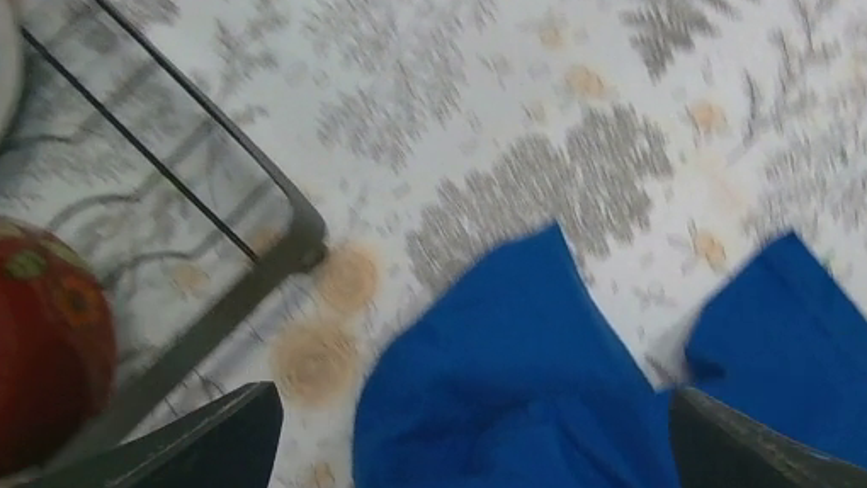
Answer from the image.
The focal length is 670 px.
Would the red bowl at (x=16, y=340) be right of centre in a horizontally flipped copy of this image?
Yes

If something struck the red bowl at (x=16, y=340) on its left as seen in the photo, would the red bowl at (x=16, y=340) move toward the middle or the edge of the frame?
The middle

